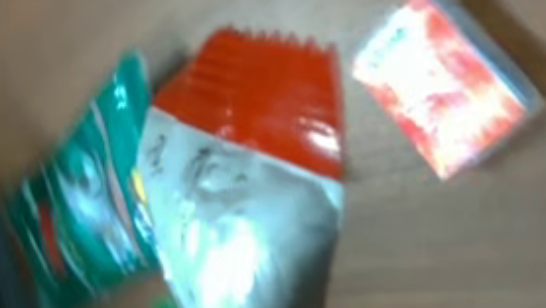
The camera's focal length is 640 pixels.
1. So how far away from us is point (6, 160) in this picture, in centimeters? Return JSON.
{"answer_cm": 63.5}
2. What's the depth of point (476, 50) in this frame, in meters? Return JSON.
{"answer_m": 0.271}
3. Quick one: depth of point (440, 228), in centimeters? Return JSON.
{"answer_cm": 33.1}
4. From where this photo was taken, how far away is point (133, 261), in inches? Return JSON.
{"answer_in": 18.1}
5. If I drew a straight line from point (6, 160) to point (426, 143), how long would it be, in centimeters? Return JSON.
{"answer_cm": 47.9}
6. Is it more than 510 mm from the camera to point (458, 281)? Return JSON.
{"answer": false}
